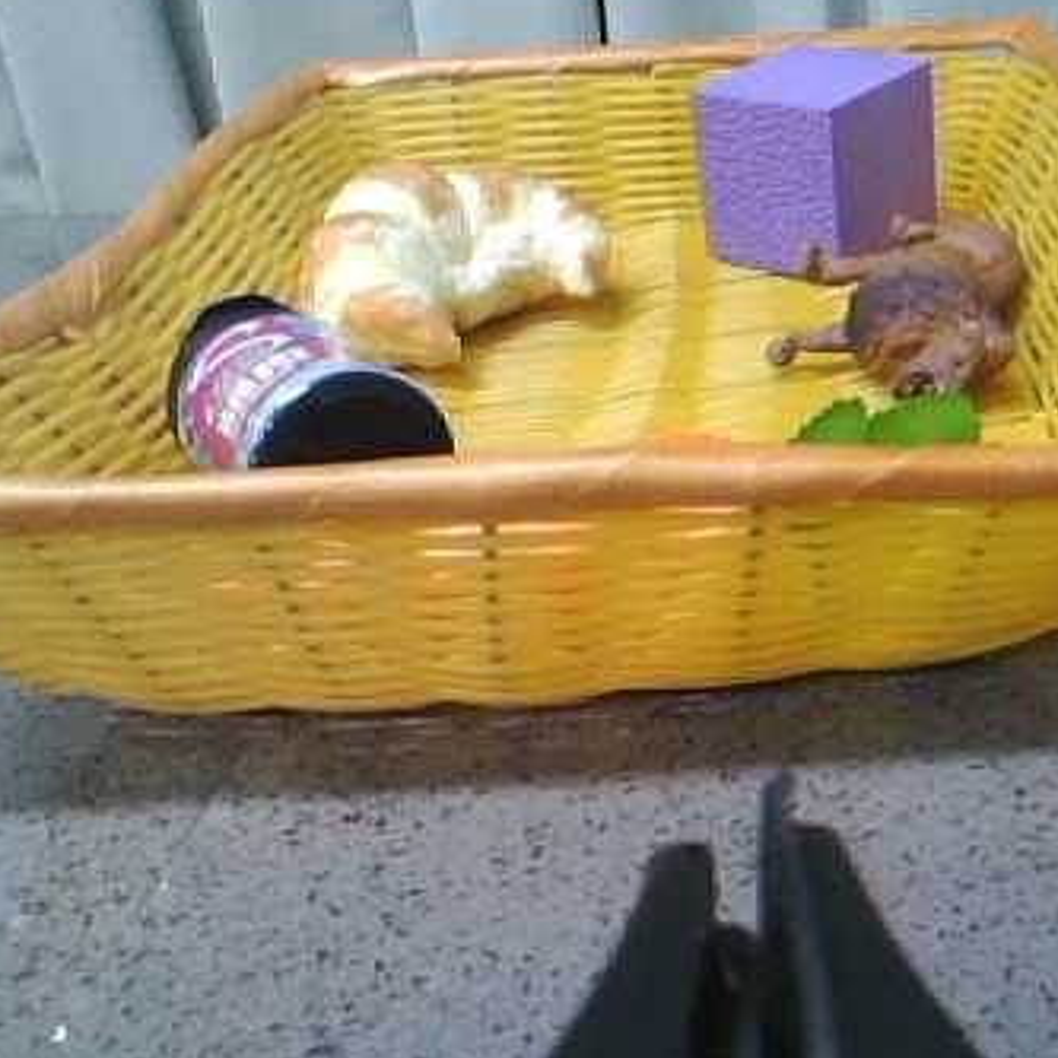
the purple cube at (818, 135) width across: 81 millimeters
the small can at (268, 389)–the yellow basket at (627, 532) distance: 124 millimeters
